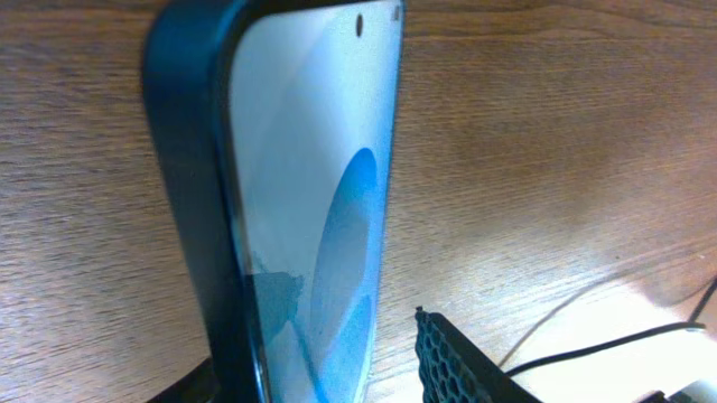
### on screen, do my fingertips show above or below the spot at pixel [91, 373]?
Above

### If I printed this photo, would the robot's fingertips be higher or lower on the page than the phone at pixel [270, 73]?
Lower

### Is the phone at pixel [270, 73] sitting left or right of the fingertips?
Left

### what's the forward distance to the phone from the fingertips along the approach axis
0.9 cm

